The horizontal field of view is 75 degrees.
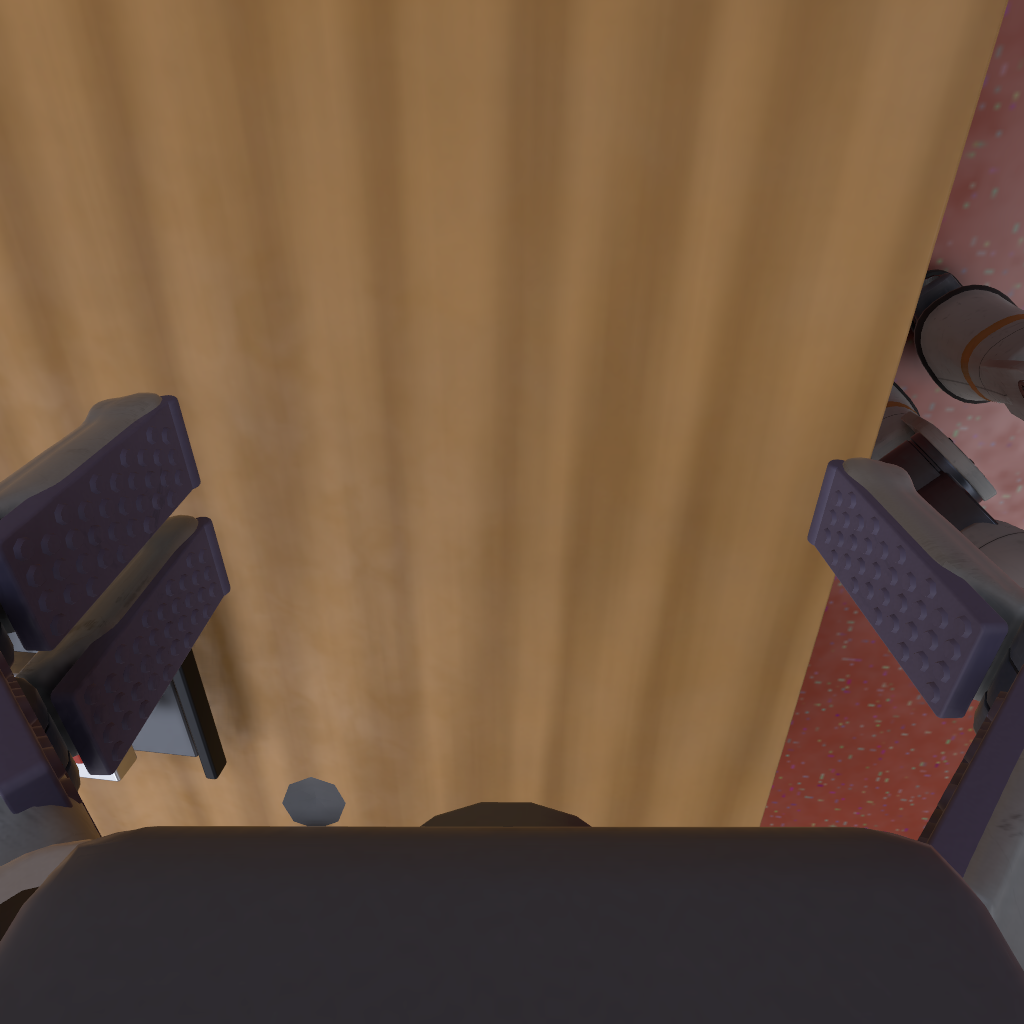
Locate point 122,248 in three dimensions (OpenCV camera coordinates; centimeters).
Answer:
(-16.2, -11.0, 27.9)

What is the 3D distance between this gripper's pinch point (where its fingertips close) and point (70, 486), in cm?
7.3

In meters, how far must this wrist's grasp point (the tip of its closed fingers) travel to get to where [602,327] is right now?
0.159

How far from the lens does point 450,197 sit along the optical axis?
253mm

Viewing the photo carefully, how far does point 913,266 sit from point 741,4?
0.108m

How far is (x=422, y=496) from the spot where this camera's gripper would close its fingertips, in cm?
19.3

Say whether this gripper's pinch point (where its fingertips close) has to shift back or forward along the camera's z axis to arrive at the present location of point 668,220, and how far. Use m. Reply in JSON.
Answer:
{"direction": "forward", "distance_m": 0.115}

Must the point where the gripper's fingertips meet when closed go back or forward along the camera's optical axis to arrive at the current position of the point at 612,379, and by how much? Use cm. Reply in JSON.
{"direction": "forward", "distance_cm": 14.8}

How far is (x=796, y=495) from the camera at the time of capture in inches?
11.66

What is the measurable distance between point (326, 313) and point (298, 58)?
89mm

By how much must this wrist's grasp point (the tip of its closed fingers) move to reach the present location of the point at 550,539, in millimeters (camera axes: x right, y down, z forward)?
(19, 16, 191)

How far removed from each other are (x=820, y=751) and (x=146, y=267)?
1532mm

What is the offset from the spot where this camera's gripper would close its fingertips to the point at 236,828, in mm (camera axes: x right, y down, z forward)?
(-9, 14, -110)

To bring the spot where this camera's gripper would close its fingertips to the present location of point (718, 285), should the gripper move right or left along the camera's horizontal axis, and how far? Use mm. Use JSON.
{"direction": "right", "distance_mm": 79}

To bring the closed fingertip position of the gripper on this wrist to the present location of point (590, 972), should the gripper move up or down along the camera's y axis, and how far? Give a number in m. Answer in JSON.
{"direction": "down", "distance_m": 0.015}

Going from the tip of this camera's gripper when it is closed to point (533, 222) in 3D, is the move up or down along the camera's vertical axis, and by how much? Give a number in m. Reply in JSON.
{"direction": "up", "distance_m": 0.107}

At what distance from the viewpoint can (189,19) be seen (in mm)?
235

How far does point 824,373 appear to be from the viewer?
0.268 meters

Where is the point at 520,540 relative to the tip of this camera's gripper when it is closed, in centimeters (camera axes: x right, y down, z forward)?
(0.4, 1.7, 19.3)

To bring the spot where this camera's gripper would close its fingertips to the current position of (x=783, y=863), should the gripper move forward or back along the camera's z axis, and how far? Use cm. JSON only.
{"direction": "back", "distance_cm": 11.1}
